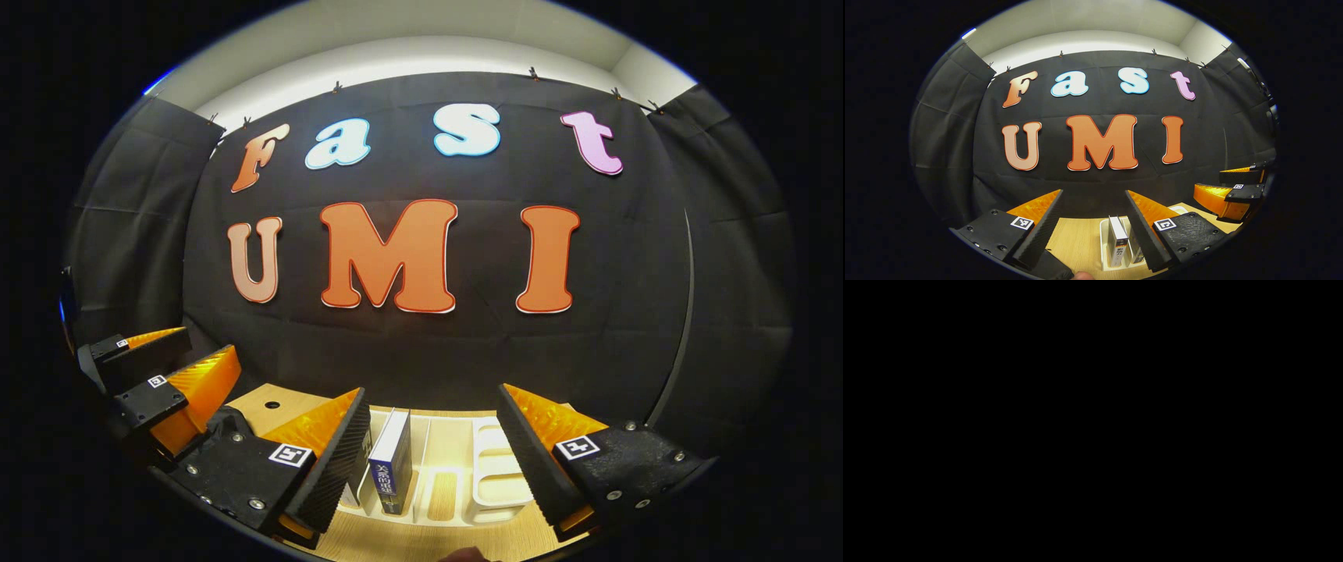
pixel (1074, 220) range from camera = 0.64 meters
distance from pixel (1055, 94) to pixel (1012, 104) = 0.33 meters
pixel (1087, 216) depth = 0.66 meters
